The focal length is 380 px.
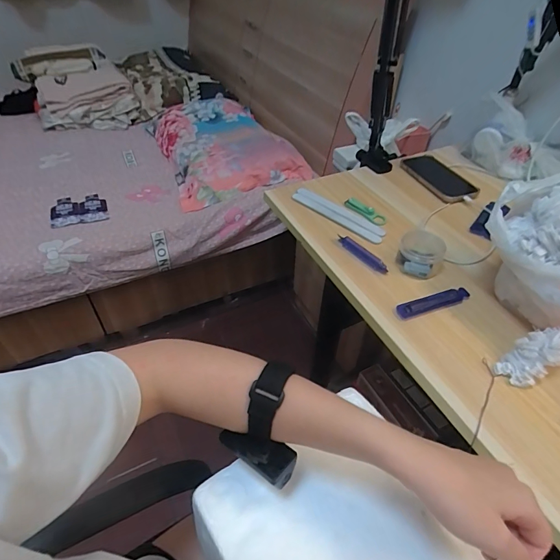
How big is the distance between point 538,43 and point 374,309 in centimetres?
57.4

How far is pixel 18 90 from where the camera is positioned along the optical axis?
4.983ft

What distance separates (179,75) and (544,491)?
183.4 centimetres

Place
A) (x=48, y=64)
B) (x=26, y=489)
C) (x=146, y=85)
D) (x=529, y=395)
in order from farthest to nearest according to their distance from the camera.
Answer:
(x=146, y=85) → (x=48, y=64) → (x=529, y=395) → (x=26, y=489)

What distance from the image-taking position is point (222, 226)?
112.2 cm

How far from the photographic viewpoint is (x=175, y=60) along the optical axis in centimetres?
189.0

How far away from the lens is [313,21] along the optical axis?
44.20 inches

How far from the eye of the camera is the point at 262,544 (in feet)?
1.105

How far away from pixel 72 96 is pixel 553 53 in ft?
4.934

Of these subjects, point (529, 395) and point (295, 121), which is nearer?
point (529, 395)

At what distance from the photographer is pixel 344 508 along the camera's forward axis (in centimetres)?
36.2

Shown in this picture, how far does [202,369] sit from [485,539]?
232 mm

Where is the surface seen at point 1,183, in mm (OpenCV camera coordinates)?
(-863, -298, 1166)

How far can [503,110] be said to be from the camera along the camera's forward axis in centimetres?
74.4

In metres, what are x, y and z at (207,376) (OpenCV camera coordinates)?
(-0.060, 0.079, 0.309)

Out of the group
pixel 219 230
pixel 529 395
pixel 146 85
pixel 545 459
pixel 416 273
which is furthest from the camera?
pixel 146 85

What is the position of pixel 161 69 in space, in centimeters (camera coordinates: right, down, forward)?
(-57.3, -101.6, 181.0)

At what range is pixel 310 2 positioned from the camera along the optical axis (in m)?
1.069

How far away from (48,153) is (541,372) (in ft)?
4.785

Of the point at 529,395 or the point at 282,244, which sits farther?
the point at 282,244

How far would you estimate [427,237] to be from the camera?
19.96 inches

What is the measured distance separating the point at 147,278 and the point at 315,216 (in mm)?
665

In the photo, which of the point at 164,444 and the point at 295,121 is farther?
the point at 295,121
